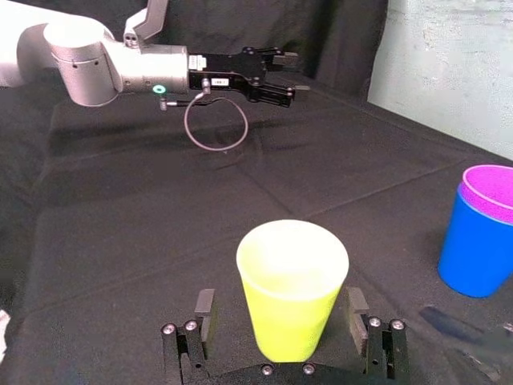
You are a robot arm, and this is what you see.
[request] Estimate the yellow-green cup seen at x=292, y=264's real width, not how big it looks in the image. Tell me briefly.
[reply] Best guess: 0.057m.
[request] From the image, estimate how long the yellow-green cup seen at x=292, y=264 really is. Tell me briefly.
[reply] 0.087m end to end.
[request] What's the range from the camera to the yellow-green cup seen at x=292, y=264? Tell me briefly.
[reply] 0.215m.
[request] Could you estimate how far the black cloth seen at x=145, y=218 is from the camera? Tell me briefly.
[reply] Looks like 0.340m.
